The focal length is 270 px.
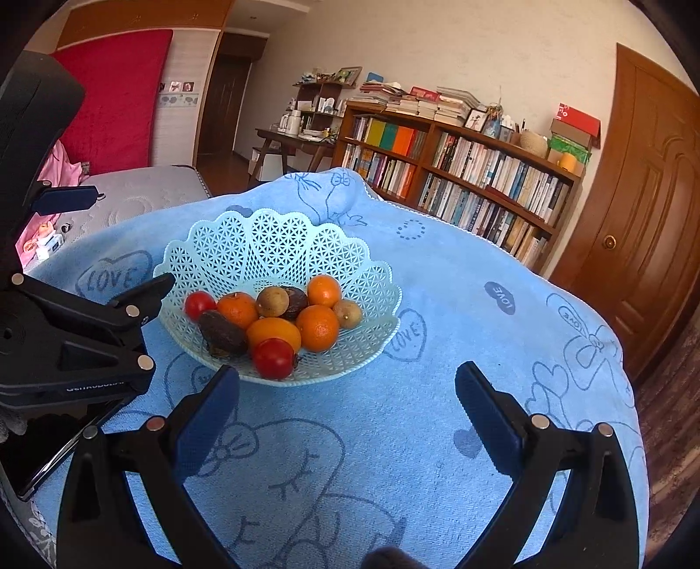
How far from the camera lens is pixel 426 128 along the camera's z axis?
1313mm

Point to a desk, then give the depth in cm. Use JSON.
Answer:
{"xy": [288, 140], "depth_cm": 198.5}

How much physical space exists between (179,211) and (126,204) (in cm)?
134.9

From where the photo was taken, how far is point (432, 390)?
224 mm

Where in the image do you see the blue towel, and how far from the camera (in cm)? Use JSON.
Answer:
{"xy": [437, 350], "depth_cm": 26.6}

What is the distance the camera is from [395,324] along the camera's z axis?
0.208 meters

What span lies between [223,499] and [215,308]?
0.143 meters

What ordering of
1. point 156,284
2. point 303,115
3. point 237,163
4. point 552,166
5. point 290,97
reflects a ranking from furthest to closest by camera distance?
point 237,163 → point 290,97 → point 303,115 → point 552,166 → point 156,284

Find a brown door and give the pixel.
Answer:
(647,196)

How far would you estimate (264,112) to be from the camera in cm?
339.0

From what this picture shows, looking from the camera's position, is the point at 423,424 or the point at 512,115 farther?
the point at 512,115

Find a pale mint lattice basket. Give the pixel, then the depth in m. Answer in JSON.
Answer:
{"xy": [262, 245], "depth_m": 0.294}

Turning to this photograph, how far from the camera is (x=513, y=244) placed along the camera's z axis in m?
1.079

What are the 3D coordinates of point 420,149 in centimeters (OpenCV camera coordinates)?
(43.5, -82.4, 140.9)

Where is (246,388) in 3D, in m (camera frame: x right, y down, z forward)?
(-0.075, 0.075, 0.182)

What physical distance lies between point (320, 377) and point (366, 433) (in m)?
0.066

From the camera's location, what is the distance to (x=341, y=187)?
1.379 feet

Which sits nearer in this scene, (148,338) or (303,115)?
(148,338)

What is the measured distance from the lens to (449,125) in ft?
3.718

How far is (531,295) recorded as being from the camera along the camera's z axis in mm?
428

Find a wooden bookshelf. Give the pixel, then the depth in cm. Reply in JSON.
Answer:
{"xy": [459, 174], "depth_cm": 124.1}

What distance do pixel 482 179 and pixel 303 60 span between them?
2902 millimetres
